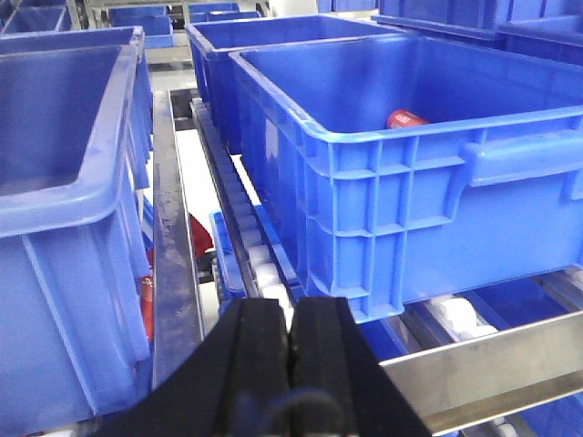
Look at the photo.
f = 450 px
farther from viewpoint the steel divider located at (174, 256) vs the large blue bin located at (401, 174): The steel divider.
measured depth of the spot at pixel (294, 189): 41 cm.
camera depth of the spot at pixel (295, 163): 38 cm.
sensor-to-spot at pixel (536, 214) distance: 38 cm.
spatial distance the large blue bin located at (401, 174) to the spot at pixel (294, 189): 11 cm.
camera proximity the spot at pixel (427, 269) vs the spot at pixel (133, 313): The spot at pixel (133, 313).
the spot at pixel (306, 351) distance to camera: 9 cm.
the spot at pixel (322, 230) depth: 36 cm.
